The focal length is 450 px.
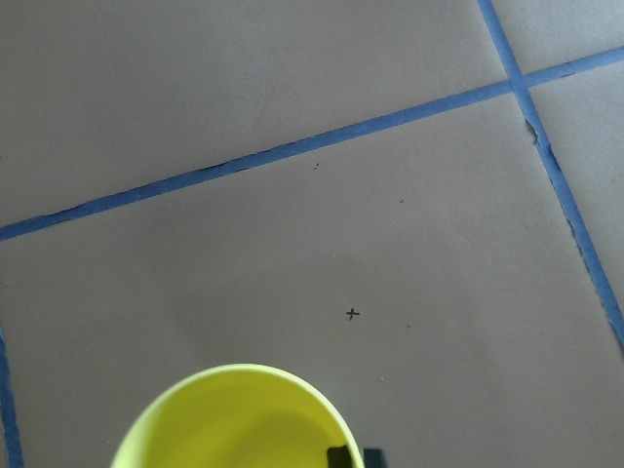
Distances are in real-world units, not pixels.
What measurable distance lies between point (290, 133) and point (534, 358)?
22.4 centimetres

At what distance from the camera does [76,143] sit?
0.328 m

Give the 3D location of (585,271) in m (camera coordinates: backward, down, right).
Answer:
(-0.302, 0.026, 0.183)

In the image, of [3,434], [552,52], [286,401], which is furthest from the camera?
[552,52]

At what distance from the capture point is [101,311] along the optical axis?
0.305 meters

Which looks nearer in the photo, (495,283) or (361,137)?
(495,283)

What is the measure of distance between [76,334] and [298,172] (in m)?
0.187

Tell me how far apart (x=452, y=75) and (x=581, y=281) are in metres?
0.169

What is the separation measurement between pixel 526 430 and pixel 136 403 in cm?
25.0

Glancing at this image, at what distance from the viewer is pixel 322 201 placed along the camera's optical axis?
0.315 m

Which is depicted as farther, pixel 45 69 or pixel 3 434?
pixel 45 69

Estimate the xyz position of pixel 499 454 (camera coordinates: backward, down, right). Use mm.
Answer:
(-283, 140, 117)

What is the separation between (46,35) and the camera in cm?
34.5

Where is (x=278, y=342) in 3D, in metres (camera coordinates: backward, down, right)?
(-0.298, 0.073, -0.023)

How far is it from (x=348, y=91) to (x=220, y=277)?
0.532ft

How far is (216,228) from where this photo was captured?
1.028 ft

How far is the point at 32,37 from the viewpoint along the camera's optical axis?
13.57 inches

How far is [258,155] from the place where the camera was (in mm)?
322

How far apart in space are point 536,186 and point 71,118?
33.8 centimetres

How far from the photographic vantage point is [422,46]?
1.098 feet

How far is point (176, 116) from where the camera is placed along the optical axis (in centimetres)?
32.9

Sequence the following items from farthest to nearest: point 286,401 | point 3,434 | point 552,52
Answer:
point 552,52 > point 3,434 > point 286,401

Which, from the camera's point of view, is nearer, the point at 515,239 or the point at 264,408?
the point at 264,408
